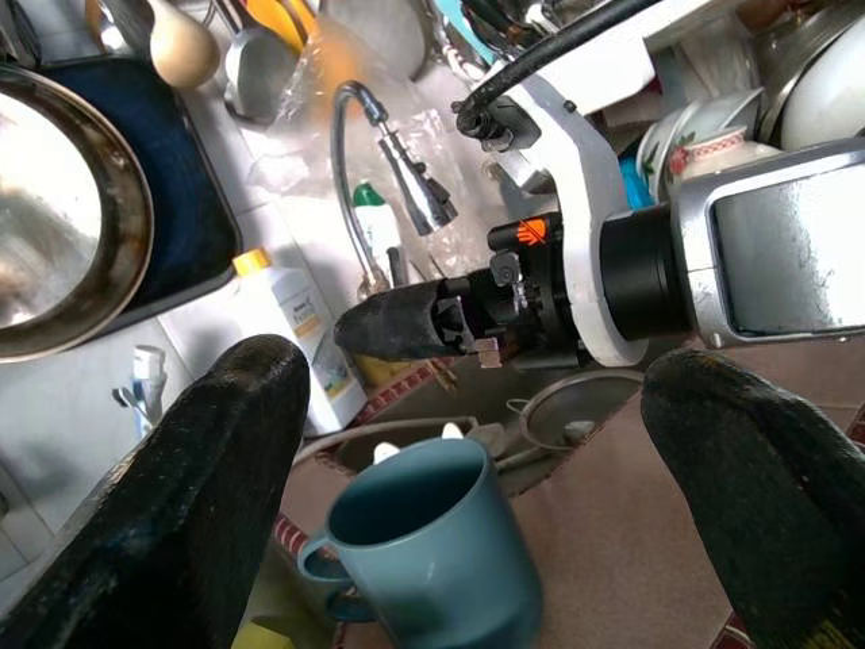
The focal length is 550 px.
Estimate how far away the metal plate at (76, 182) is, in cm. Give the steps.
Physical size ≈ 23.9 cm
Opposite edges: (76, 96), (76, 342)
Apparent size = 342 - 96 = 246 px
Distance = focal length × physical size / apparent size = 550 × 23.9 / 246 = 53.4 cm
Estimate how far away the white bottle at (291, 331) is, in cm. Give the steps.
Physical size ≈ 22.5 cm
Opposite edges: (248, 251), (343, 427)
Apparent size = √((343 - 248)² + (427 - 251)²) = 200 px
Distance = focal length × physical size / apparent size = 550 × 22.5 / 200 = 61.9 cm
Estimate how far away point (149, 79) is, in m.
0.574
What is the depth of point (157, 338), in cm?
61.4
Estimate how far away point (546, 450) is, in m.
0.645
